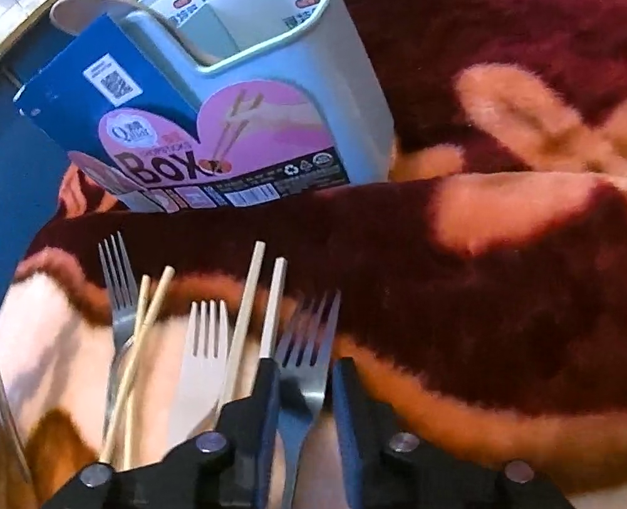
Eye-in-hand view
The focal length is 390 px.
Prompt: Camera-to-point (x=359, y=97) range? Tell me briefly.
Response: The depth is 153 mm.

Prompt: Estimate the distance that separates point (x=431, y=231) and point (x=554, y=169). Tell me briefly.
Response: About 74 mm.

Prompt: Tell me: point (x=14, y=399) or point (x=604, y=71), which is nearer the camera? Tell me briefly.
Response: Point (x=604, y=71) is nearer.

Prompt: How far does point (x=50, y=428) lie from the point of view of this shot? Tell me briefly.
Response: Roughly 176 mm from the viewpoint.

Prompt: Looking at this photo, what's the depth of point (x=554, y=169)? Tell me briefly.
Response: 149 mm, roughly.

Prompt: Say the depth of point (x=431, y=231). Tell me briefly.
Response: Approximately 138 mm.

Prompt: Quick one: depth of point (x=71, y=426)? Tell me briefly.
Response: Point (x=71, y=426) sits about 169 mm away.

